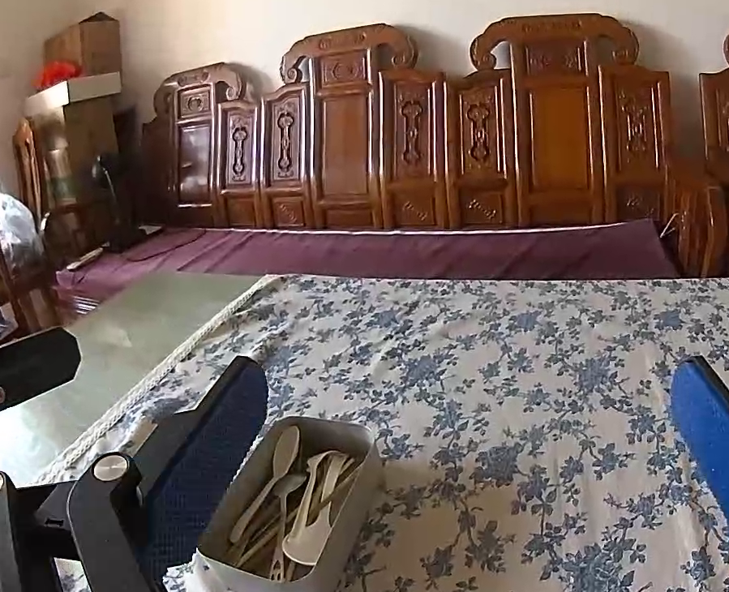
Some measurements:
**How far back is pixel (185, 213) relative to pixel (486, 270), as seen by the camera (inches)? Format: JSON**
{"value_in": 32.4}

**Which sits closer to the camera, pixel (242, 536) or pixel (368, 257), in this frame? Format: JSON**
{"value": "pixel (242, 536)"}

**Does the camera see pixel (599, 265) from a shorter distance than pixel (632, 397)? Format: JSON**
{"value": false}

**Kindly provide the distance between pixel (486, 270) and pixel (242, 536). Measure in inches. Format: JSON**
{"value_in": 35.7}

**Compute the depth of pixel (615, 196) in camera coordinates. Measure in inches. Format: JSON**
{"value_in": 51.7}

**How distant is pixel (368, 257) from pixel (185, 213) (inches)? Format: JSON**
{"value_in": 39.9}

